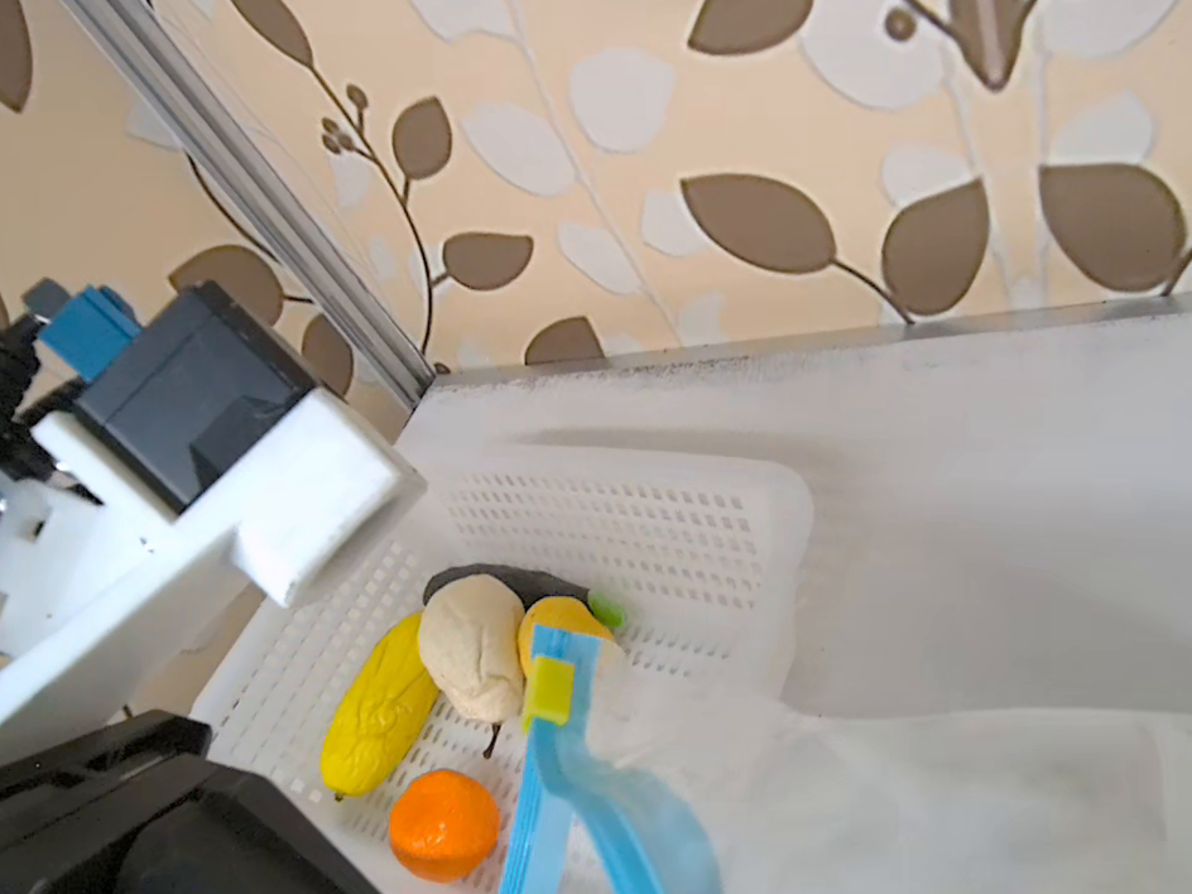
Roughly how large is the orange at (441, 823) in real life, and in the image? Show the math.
Real size ~ 5.6 cm
Edges: (408, 785), (476, 865)
Size in pixels = sqrt((476 - 408)**2 + (865 - 785)**2) = 105 px
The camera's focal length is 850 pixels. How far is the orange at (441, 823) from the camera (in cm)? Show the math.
Distance from the camera = focal length * real size / size in pixels = 850 * 5.6 / 105 = 45.3 cm
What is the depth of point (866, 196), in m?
0.552
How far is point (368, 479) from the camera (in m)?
0.144
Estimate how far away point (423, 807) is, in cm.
46.6
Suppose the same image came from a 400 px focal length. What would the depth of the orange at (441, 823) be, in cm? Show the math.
Distance from the camera = focal length * real size / size in pixels = 400 * 5.6 / 105 = 21.3 cm
